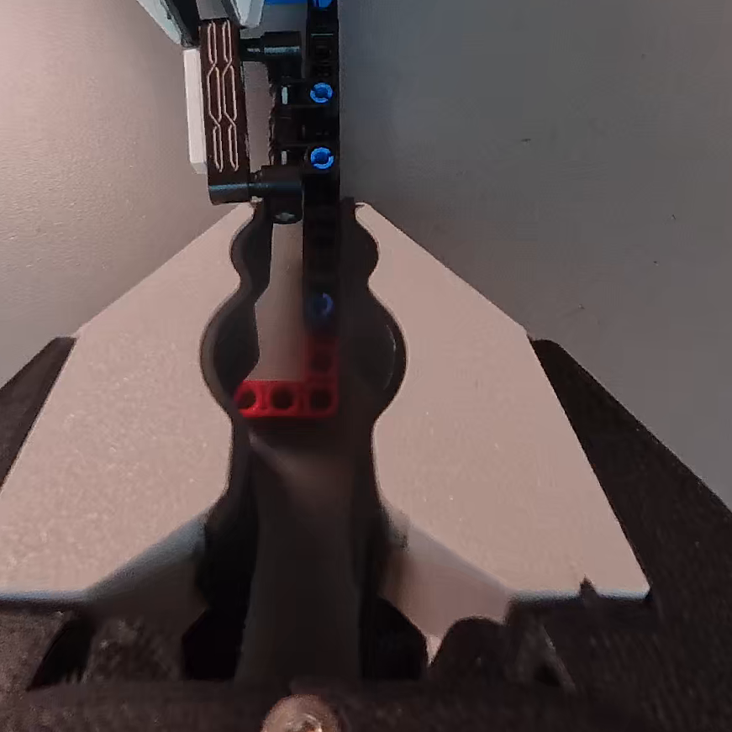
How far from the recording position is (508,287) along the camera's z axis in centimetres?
16.0

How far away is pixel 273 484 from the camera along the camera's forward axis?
0.148 meters

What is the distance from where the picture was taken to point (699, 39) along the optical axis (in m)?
0.175

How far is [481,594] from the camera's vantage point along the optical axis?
0.070m

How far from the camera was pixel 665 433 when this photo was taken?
0.155m

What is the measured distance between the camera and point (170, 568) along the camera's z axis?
0.225ft

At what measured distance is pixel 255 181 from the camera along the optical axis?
0.129m

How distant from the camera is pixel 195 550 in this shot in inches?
2.77
